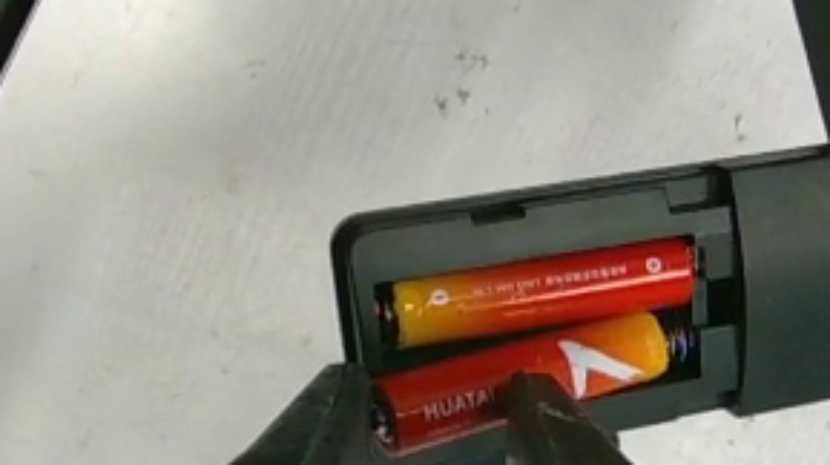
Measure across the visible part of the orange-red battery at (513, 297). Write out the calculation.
Physical size ≈ 4.4 cm
Endpoints: (380, 319), (695, 268)
Size in pixels = √((695 − 380)² + (319 − 268)²) = 319 px
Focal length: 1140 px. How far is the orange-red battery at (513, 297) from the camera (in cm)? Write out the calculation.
Depth = focal length × physical size ÷ size in pixels = 1140 × 4.4 ÷ 319 = 15.7 cm
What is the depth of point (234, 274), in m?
0.33
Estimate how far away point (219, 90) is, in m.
0.32
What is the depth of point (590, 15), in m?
0.36
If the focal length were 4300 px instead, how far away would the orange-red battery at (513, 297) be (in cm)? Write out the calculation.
Depth = focal length × physical size ÷ size in pixels = 4300 × 4.4 ÷ 319 = 59.3 cm
